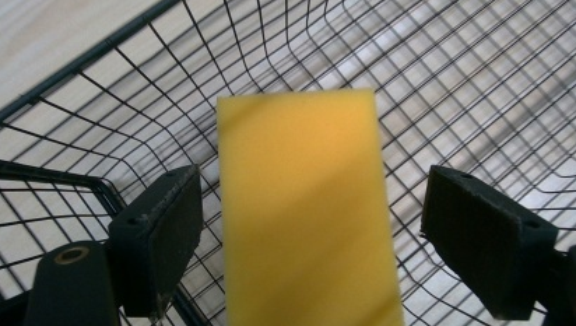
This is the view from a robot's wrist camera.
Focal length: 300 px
Question: Find the depth of the spot at pixel [299, 44].
a: 16.8 centimeters
b: 36.3 centimeters
c: 7.7 centimeters
Answer: a

Question: Who's closer to the camera, the spot at pixel [463, 150] or the spot at pixel [376, 231]?
a: the spot at pixel [376, 231]
b: the spot at pixel [463, 150]
Answer: a

Question: Depth estimate for the spot at pixel [37, 38], please.
a: 35.5 centimeters
b: 16.7 centimeters
Answer: b

Question: How much farther away does the spot at pixel [492, 119] sit than the spot at pixel [151, 9]?
a: 7.4 centimeters
b: 4.2 centimeters
c: 2.4 centimeters
Answer: a

Question: What depth would a depth sensor at the camera report for the spot at pixel [7, 209]?
a: 9.2 centimeters
b: 26.1 centimeters
c: 5.4 centimeters
d: 15.5 centimeters
Answer: d

Question: Distance of the spot at pixel [492, 119] relative to the spot at pixel [376, 231]?
a: 19.7 centimeters
b: 37.7 centimeters
c: 5.4 centimeters
d: 10.3 centimeters
Answer: d

